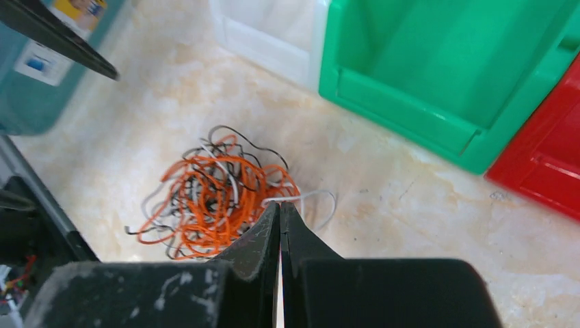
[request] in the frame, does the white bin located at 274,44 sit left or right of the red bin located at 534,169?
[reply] left
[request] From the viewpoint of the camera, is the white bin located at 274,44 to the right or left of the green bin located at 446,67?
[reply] left
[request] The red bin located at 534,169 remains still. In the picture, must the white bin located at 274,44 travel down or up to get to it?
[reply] down
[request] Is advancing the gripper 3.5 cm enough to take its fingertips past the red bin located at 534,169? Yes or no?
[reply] yes
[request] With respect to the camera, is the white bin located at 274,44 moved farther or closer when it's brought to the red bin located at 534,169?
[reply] closer
